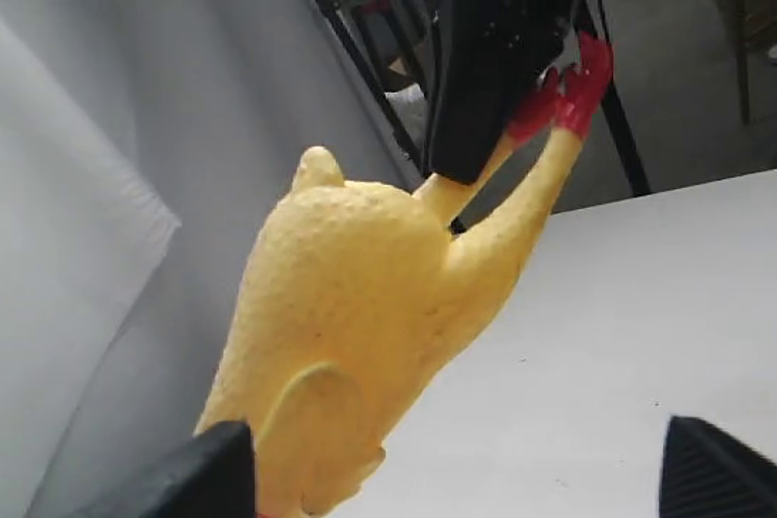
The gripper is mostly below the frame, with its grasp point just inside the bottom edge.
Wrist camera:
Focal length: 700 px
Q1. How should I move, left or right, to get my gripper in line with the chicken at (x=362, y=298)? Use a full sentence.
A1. Horizontally, the chicken at (x=362, y=298) is offset from the gripper to the left.

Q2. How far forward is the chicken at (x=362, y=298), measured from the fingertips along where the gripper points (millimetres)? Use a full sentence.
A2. In the pointing direction, the distance still to close between the jaws and the chicken at (x=362, y=298) is 50 mm.

